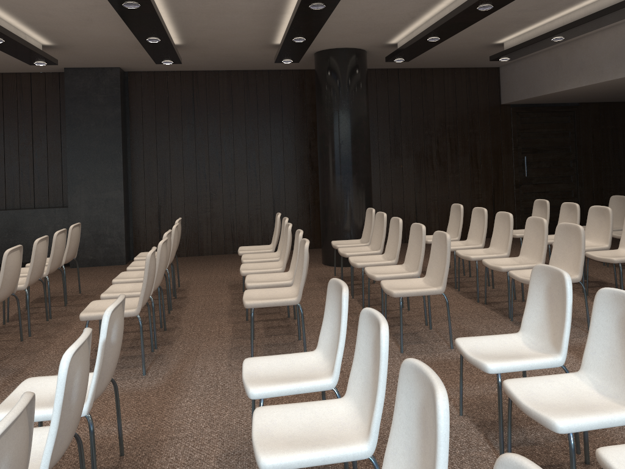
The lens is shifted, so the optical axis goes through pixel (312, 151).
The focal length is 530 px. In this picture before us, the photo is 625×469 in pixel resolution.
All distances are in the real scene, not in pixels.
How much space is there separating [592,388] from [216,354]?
9.38ft

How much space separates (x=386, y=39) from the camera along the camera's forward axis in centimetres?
731

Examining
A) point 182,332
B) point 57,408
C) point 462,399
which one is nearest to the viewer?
point 57,408

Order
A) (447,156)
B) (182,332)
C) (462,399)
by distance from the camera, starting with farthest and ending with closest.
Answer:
(447,156)
(182,332)
(462,399)

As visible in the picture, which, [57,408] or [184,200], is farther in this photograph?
[184,200]

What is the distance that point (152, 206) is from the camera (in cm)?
897

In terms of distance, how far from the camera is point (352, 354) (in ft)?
13.9

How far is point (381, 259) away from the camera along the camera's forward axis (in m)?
5.75

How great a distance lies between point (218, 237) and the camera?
29.9 feet

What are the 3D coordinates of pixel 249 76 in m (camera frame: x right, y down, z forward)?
(-1.08, -1.30, 9.27)

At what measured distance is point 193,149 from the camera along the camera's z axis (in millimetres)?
9096

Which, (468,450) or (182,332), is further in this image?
(182,332)

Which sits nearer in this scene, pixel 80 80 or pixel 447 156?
pixel 80 80

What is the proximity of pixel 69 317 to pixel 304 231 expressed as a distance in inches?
176

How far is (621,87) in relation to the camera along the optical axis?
790cm

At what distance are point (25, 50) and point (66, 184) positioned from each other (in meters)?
3.25

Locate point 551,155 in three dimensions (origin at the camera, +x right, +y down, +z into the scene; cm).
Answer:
(451, 7, 1010)

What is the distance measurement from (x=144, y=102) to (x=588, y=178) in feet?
27.1

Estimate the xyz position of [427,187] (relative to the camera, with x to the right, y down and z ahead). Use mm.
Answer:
(2087, 651, 9702)

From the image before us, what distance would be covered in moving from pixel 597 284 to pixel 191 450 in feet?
16.7

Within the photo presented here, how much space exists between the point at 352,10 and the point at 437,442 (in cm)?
496

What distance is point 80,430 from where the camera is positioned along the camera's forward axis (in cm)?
317

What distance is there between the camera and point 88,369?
6.90 ft
